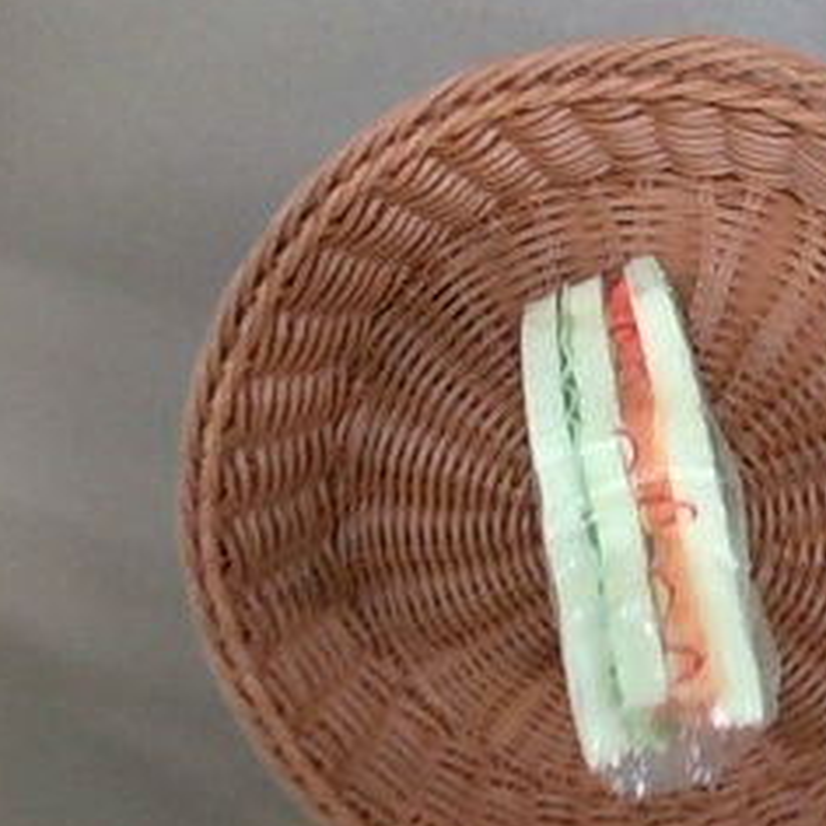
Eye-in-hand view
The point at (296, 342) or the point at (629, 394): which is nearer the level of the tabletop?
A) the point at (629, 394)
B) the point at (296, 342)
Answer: B
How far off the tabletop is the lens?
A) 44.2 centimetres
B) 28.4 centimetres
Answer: A
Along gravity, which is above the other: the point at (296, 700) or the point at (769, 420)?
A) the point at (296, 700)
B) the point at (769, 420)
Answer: A
